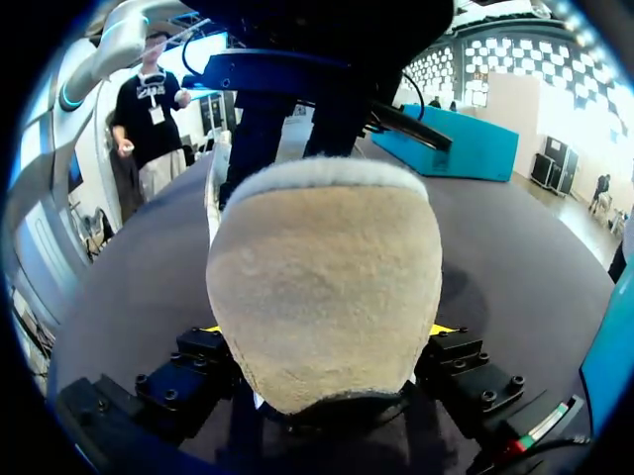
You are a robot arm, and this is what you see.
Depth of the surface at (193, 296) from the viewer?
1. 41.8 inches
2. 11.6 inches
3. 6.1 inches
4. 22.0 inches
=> 3.
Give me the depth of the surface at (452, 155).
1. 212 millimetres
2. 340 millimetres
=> 2.
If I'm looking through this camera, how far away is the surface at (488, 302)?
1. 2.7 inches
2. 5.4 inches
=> 2.
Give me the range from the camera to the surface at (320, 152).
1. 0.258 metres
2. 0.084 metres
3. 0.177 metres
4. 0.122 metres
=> 2.
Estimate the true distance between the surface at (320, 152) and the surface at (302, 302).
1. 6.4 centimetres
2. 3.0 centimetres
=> 1.
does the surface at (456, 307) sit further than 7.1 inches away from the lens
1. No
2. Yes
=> 1.
